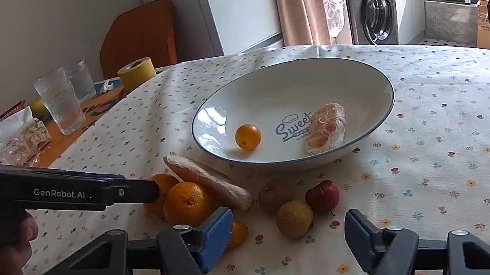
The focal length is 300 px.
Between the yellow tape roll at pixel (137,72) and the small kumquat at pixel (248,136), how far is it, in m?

Around 0.410 m.

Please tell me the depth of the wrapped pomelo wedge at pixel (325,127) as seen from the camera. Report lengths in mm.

The wrapped pomelo wedge at pixel (325,127) sits about 269 mm away.

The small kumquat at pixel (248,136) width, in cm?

Around 2.6 cm across.

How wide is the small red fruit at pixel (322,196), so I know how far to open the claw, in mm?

Looks like 25 mm.

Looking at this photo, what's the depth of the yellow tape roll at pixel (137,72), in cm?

Looks like 56.3 cm.

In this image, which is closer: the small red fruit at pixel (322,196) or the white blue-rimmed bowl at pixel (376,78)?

The small red fruit is closest.

